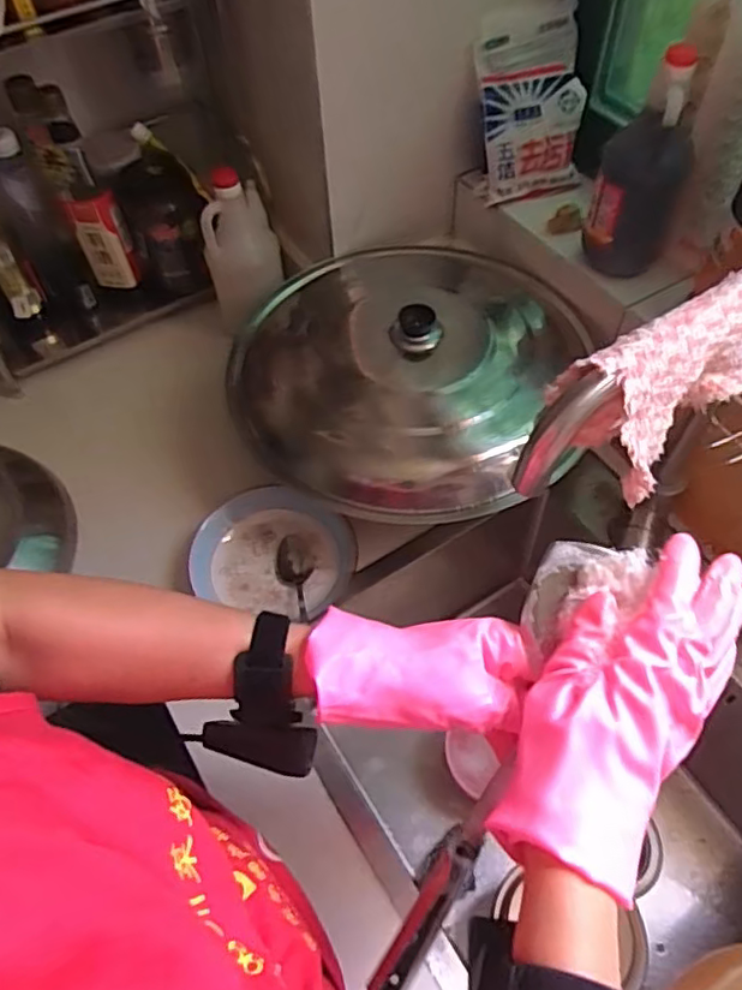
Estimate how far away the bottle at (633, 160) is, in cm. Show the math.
Edges: (687, 43), (605, 276)
True size ≈ 25.1 cm
Apparent size = sqrt((687 - 605)^2 + (276 - 43)^2) = 247 px
Focal length ≈ 700 px
Distance from the camera = focal length * true size / apparent size = 700 * 25.1 / 247 = 71.1 cm
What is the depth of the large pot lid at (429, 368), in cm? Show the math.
Edges: (230, 353), (588, 353)
True size ≈ 40.2 cm
Apparent size = 588 - 230 = 358 px
Distance from the camera = focal length * true size / apparent size = 700 * 40.2 / 358 = 78.6 cm
